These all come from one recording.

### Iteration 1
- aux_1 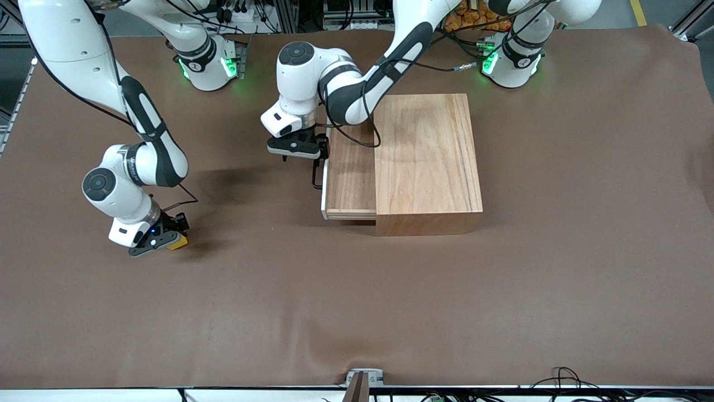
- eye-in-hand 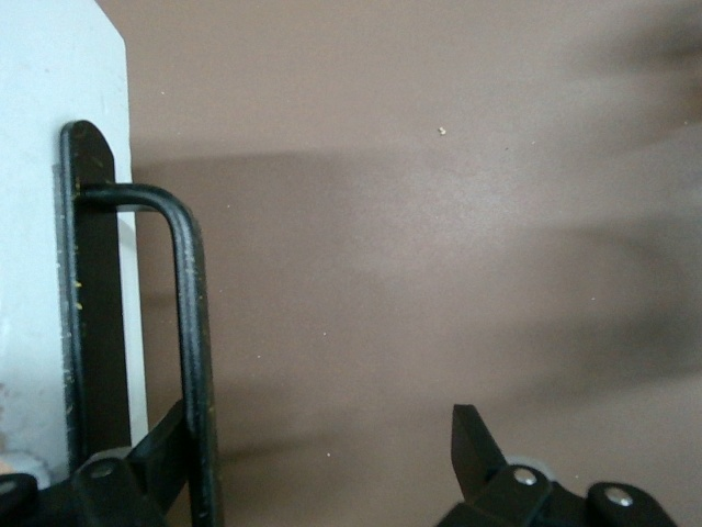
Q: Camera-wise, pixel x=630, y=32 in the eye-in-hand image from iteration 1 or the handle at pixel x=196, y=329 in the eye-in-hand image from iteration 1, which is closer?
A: handle at pixel x=196, y=329 in the eye-in-hand image from iteration 1
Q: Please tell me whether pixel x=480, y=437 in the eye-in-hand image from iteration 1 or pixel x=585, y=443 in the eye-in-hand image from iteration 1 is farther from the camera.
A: pixel x=585, y=443 in the eye-in-hand image from iteration 1

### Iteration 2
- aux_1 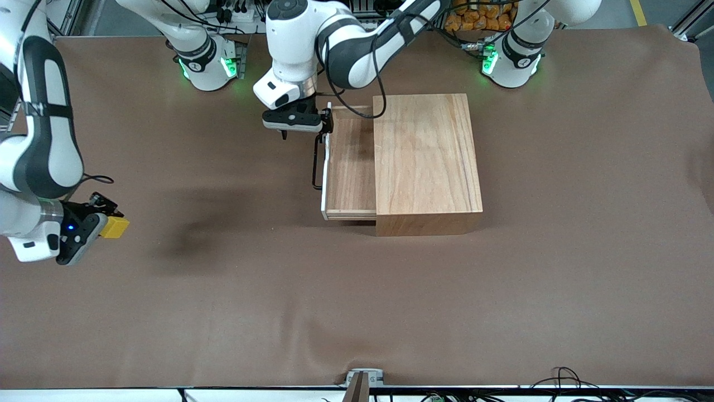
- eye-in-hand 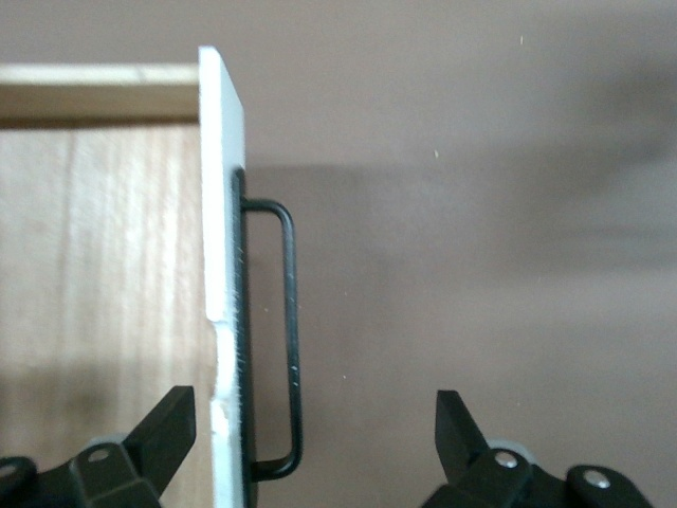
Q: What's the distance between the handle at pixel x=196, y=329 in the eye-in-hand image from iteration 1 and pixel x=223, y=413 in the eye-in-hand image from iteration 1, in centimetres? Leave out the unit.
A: 17.0
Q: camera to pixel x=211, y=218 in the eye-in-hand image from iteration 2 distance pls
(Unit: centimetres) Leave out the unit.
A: 17.2
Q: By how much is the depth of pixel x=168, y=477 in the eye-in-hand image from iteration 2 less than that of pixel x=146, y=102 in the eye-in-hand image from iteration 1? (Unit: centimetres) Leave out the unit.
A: 15.9
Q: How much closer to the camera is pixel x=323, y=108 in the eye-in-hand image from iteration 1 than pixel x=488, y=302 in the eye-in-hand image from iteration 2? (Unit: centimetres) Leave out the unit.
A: 10.8
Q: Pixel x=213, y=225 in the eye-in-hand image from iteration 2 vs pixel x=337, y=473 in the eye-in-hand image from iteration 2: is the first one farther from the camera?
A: no
